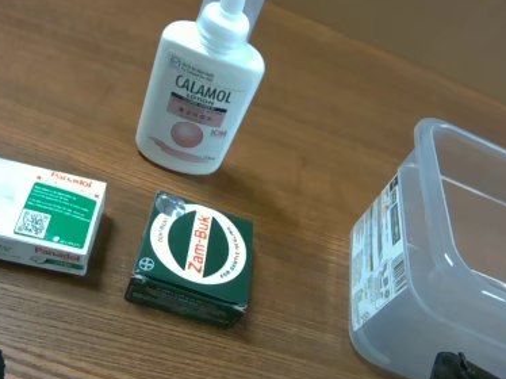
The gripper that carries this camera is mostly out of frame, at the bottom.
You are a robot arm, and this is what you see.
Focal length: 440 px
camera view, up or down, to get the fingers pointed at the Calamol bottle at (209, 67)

Up

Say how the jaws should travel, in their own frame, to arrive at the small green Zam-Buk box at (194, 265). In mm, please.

Left by 13mm; down by 52mm; forward by 127mm

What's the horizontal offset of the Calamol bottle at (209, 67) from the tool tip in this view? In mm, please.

Left by 6mm

